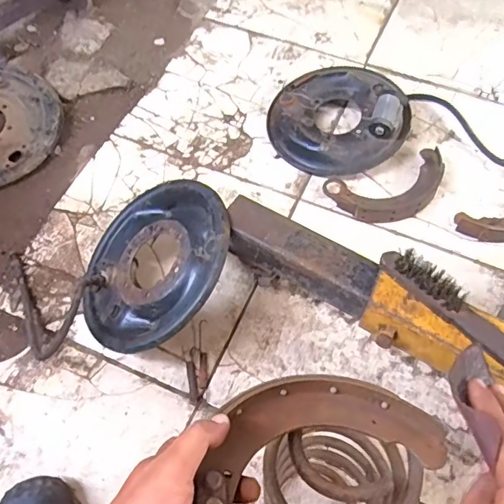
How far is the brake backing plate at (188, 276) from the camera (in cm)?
75.1
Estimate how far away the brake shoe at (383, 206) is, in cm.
92.5
